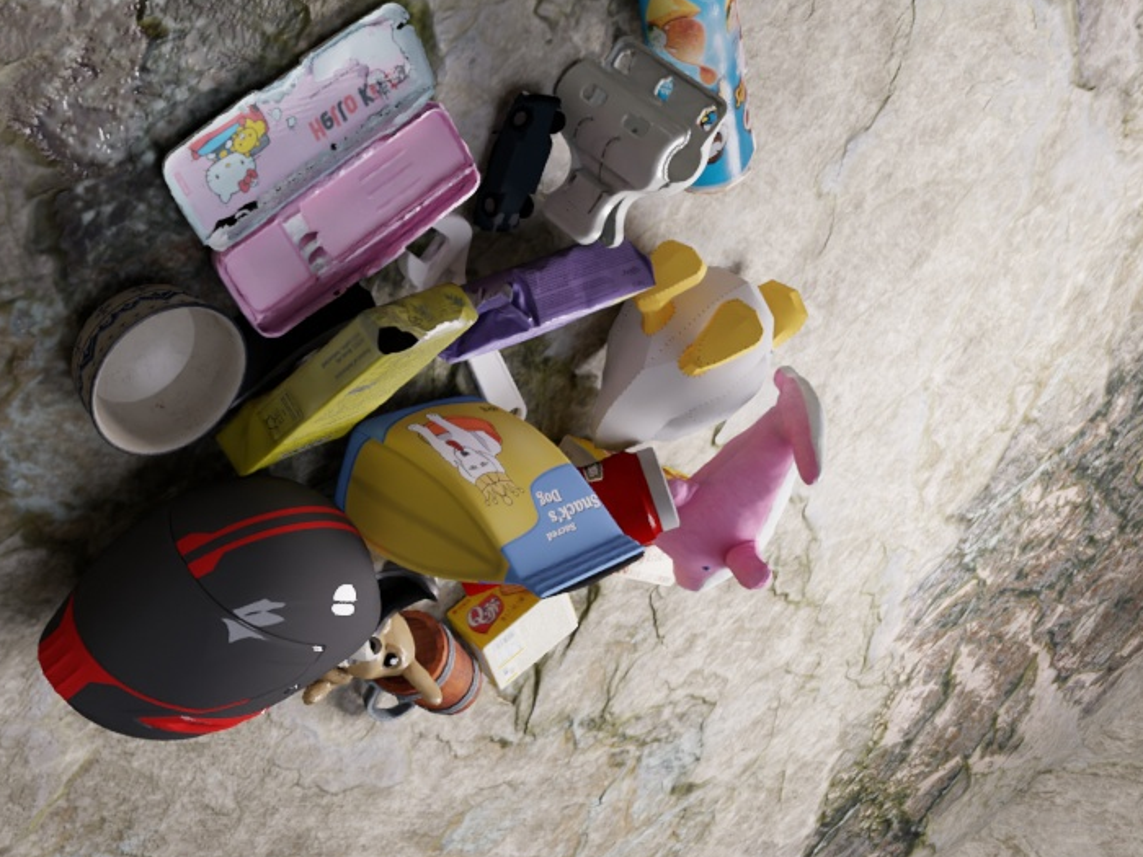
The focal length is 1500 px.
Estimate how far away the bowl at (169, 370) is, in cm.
99.9
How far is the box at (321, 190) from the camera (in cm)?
101.3
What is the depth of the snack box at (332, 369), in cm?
106.3
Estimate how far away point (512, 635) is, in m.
1.441
